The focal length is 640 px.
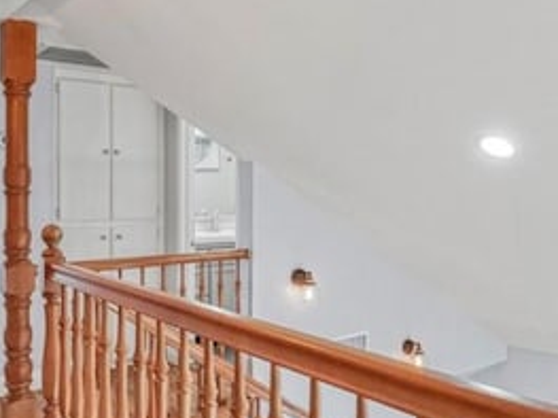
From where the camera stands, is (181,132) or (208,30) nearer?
(208,30)

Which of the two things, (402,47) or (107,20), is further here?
(107,20)

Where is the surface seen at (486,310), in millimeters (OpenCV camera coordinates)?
(1537, 748, 4575)

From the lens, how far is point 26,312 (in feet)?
10.7

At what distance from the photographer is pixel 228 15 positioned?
2.56 metres

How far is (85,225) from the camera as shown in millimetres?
4688

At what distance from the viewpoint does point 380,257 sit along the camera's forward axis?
4.95 m

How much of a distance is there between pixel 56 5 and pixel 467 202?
2.14m

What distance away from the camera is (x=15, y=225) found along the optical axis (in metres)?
3.14

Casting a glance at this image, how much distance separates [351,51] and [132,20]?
43.3 inches

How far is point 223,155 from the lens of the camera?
626 cm

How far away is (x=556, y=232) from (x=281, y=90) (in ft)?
4.80

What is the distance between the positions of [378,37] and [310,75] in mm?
513

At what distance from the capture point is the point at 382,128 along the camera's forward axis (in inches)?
110

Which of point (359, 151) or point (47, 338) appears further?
point (359, 151)

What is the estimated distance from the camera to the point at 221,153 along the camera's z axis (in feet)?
20.6

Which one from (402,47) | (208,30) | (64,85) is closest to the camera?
(402,47)

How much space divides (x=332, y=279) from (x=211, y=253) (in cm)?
97

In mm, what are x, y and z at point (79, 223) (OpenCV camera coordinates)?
(-1333, 95, 4665)

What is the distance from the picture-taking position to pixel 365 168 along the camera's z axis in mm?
3258

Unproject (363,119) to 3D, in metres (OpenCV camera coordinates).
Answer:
(0.39, -0.40, 2.81)

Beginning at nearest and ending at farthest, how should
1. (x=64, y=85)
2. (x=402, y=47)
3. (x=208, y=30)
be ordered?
(x=402, y=47)
(x=208, y=30)
(x=64, y=85)

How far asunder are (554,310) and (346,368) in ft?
11.1
